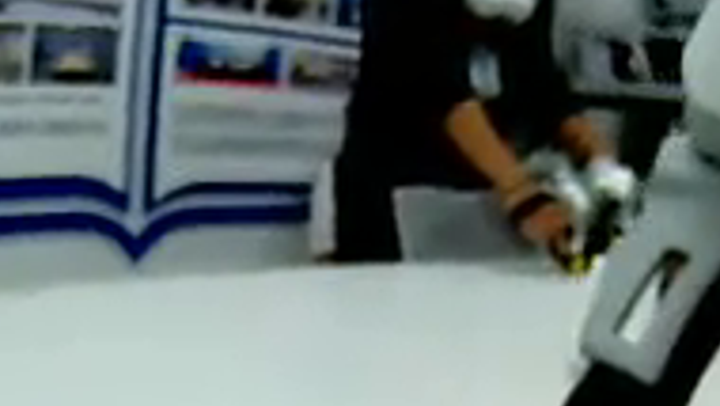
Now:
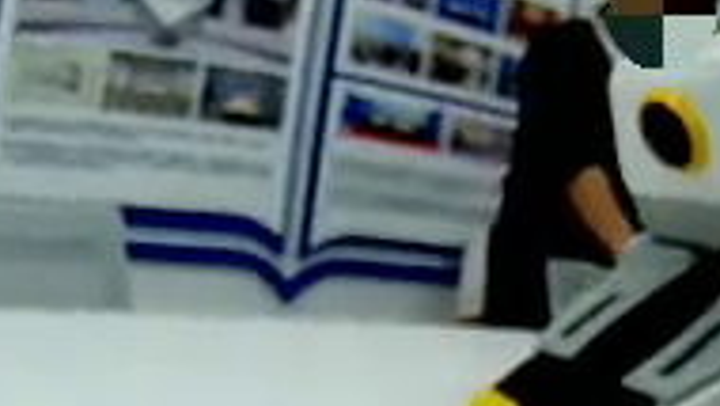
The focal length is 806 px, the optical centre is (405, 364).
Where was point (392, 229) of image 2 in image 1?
[237, 172]
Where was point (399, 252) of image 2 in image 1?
[246, 194]
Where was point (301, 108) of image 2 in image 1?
[135, 58]
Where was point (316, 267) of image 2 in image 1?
[162, 219]
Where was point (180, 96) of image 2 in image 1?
[10, 61]
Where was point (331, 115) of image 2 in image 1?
[167, 62]
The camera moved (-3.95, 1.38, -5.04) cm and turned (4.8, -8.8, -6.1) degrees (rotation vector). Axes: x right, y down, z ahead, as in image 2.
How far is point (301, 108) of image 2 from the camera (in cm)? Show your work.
Match in image 1: (135, 58)
Lens distortion: too large to triangulate
Depth ≈ 234.7 cm
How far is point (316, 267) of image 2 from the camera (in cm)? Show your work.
Match in image 1: (162, 219)
Lens distortion: too large to triangulate
Depth ≈ 251.1 cm
